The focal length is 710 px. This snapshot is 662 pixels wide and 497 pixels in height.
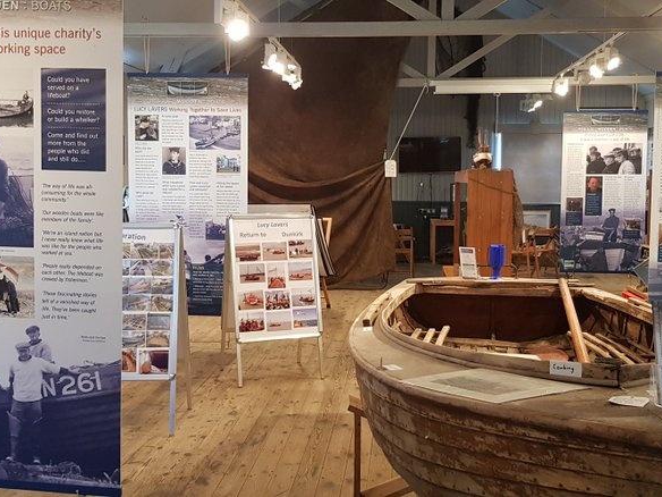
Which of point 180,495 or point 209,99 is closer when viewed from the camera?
point 180,495

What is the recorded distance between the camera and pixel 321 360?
5329mm

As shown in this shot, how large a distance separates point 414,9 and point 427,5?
4157 mm

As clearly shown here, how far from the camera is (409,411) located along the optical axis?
2.09 metres

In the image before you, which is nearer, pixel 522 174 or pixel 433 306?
pixel 433 306

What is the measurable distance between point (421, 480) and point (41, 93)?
168cm

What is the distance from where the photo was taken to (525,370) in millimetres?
2121

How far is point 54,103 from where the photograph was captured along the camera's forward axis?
2264mm

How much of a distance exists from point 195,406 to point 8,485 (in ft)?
7.76

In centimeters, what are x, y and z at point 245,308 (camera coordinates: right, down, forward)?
(-60, 42, 499)

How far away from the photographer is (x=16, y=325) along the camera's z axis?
2327 millimetres

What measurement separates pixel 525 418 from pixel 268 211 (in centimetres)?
571

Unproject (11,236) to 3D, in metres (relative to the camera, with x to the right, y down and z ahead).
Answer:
(-1.02, -0.04, 2.31)

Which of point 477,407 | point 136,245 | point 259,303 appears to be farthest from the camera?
point 259,303

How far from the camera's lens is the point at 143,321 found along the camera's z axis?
4.16 meters

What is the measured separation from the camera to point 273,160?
9.75 metres

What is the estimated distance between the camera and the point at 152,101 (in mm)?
6333

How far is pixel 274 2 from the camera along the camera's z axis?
965 cm

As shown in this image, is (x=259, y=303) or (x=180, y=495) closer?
(x=180, y=495)

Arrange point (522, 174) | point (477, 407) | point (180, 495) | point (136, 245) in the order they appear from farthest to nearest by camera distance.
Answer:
point (522, 174)
point (136, 245)
point (180, 495)
point (477, 407)

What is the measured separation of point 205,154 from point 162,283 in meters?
2.40

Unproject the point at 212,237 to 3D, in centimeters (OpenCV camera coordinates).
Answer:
(-107, -10, 647)

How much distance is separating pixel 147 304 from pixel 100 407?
1.86m
